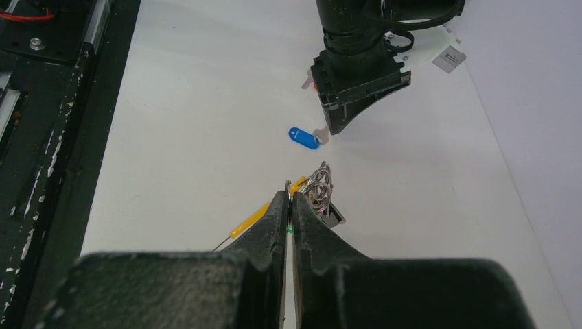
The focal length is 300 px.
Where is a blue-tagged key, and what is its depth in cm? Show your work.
Position in the image: (300, 135)
Edges: (289, 130), (318, 145)
Apparent size = sqrt((318 - 289)^2 + (145 - 130)^2) = 33 px
True size ≈ 4.8 cm
Depth = focal length * true size / apparent size = 300 * 4.8 / 33 = 43.6 cm
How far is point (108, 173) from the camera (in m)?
0.315
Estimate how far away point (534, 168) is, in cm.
55.2
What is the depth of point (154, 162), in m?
0.339
